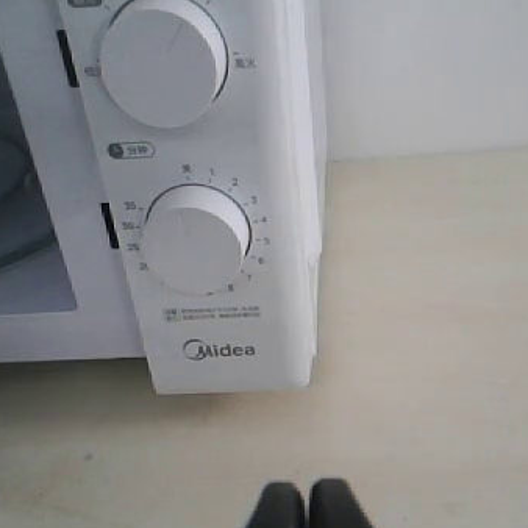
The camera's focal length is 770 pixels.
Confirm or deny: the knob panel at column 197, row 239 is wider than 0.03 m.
Yes
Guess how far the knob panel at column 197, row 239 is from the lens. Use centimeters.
~32.0 cm
